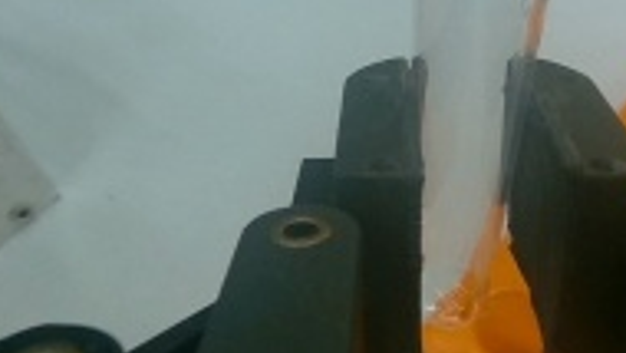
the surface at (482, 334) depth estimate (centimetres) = 16.1
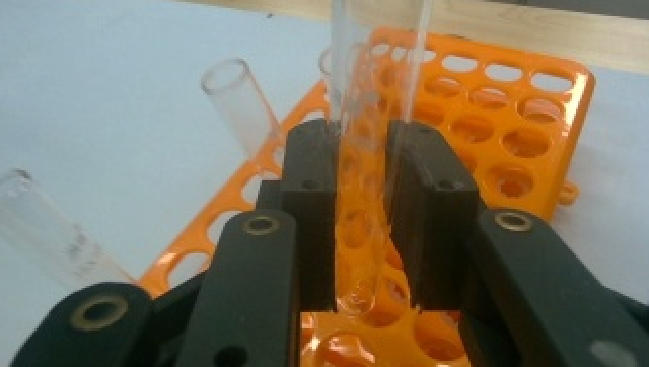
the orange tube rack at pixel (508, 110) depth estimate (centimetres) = 19.7
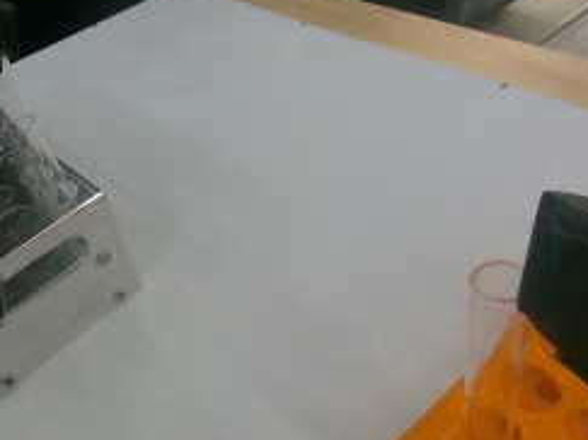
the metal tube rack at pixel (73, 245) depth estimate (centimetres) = 24.8
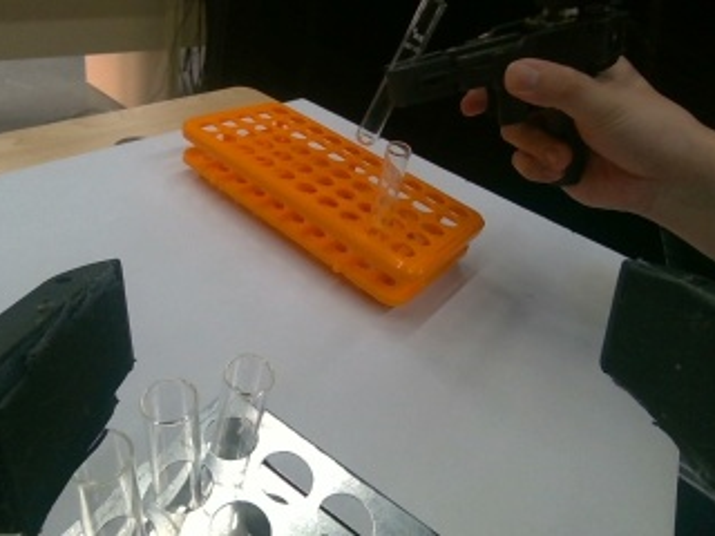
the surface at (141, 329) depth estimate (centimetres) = 28.0
